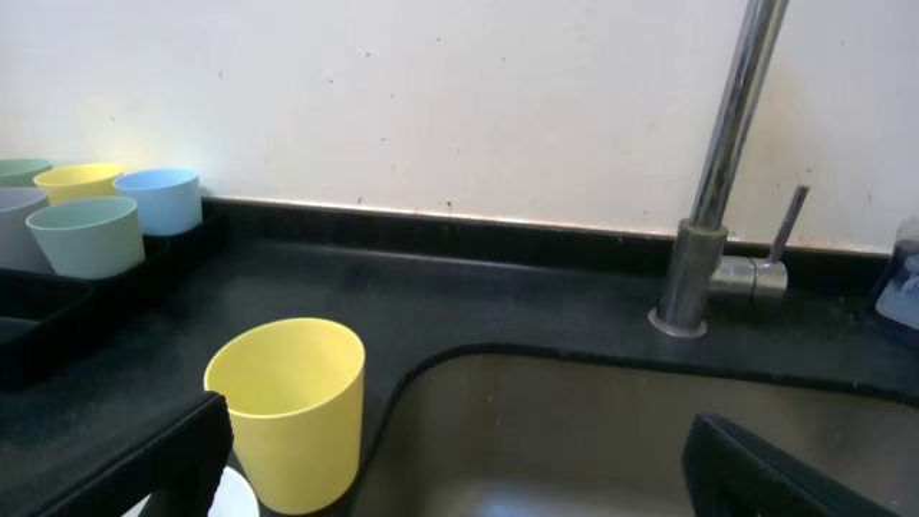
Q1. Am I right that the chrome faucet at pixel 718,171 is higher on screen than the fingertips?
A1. Yes.

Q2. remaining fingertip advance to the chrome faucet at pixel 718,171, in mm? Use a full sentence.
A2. Looking down the gripper's axis, the fingertips are behind the chrome faucet at pixel 718,171 by 268 millimeters.

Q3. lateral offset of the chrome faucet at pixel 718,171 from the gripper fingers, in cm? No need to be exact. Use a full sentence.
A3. Laterally, the chrome faucet at pixel 718,171 lies away from the gripper tips by 19 centimeters to the right.

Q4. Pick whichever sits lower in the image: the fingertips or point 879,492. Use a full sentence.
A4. In the image, point 879,492 appears lower than the fingertips.

